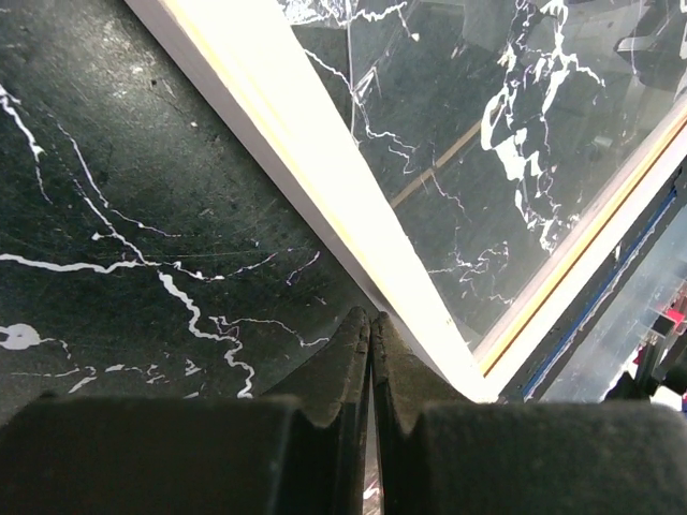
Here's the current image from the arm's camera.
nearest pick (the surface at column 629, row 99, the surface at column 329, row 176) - The surface at column 329, row 176
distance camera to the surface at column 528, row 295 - 25.7cm
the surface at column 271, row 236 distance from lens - 12.2cm
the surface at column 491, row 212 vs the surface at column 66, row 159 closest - The surface at column 66, row 159
